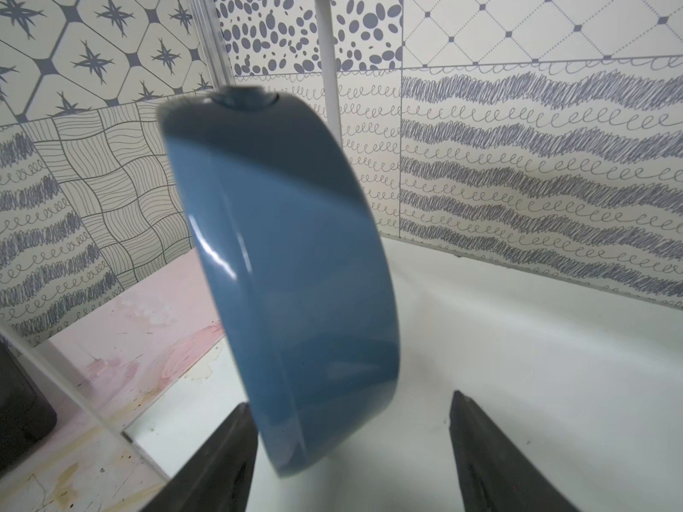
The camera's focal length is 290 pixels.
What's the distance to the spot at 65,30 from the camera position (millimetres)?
Around 411 millimetres
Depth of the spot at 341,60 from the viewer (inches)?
Around 18.2 inches
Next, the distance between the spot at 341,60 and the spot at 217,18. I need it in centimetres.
Around 28.4 centimetres
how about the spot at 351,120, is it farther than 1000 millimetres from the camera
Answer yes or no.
No
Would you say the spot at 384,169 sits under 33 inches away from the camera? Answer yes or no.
Yes
